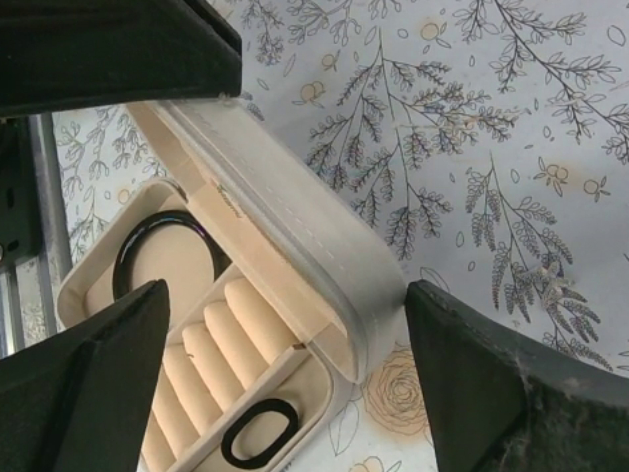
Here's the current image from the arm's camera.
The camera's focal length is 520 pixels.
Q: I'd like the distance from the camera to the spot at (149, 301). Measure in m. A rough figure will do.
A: 0.13 m
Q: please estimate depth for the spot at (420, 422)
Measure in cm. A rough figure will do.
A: 23 cm
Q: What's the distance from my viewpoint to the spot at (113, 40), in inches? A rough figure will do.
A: 5 in
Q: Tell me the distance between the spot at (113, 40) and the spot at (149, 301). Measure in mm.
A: 70 mm
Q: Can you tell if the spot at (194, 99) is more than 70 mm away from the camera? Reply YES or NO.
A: YES
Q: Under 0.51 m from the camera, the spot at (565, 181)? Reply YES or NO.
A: YES
